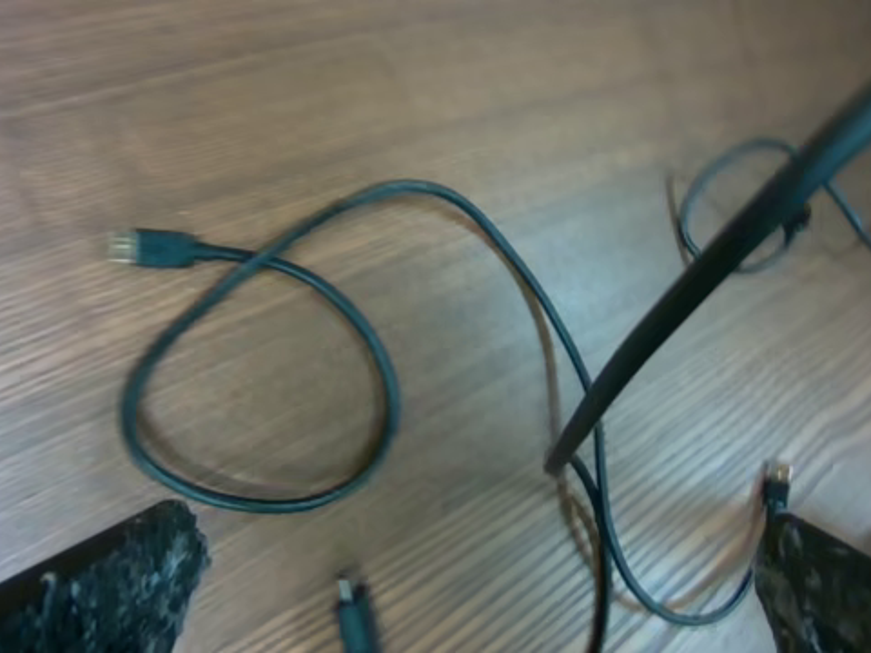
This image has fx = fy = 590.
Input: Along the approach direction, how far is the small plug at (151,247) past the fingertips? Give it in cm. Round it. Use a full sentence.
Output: The gripper's remaining advance to be level with the small plug at (151,247) is 15 cm.
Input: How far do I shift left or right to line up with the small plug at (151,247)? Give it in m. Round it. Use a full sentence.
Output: The left/right gap between the gripper fingers and the small plug at (151,247) measures 0.13 m to the left.
